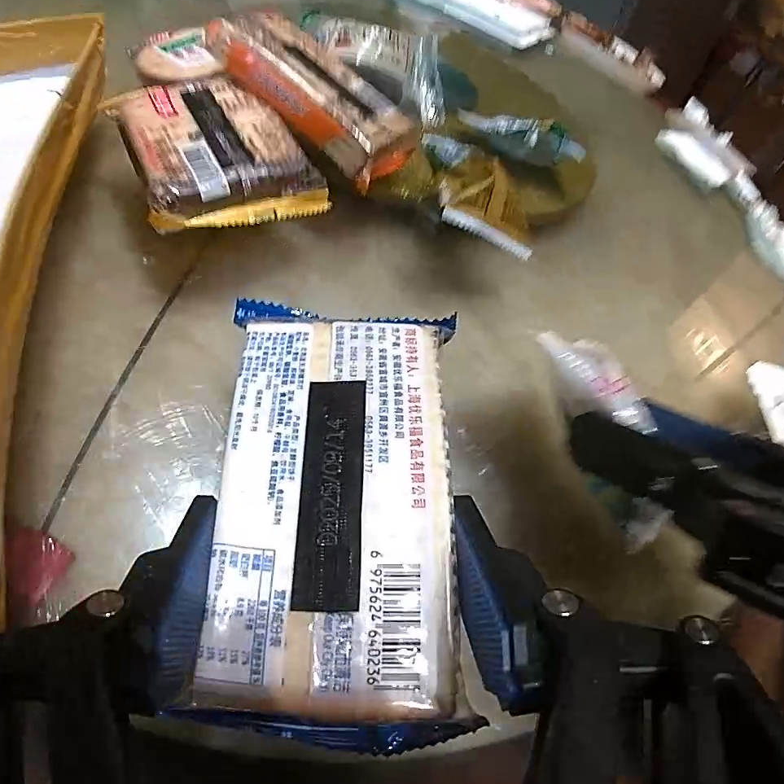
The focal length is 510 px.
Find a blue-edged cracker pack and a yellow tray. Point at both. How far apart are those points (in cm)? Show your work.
Blue-edged cracker pack: pixel (339, 475), depth ≈ 11.5 cm
Yellow tray: pixel (45, 167), depth ≈ 15.0 cm
Offset across the image ≈ 14.4 cm
Depth offset = 15.0 - 11.5 = 3.5 cm
Distance = √(offset across the image² + depth offset²) = √(14.4² + 3.5²) = 14.8 cm
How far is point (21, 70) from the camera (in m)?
0.22
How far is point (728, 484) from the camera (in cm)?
9.6
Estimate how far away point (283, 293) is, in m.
0.23
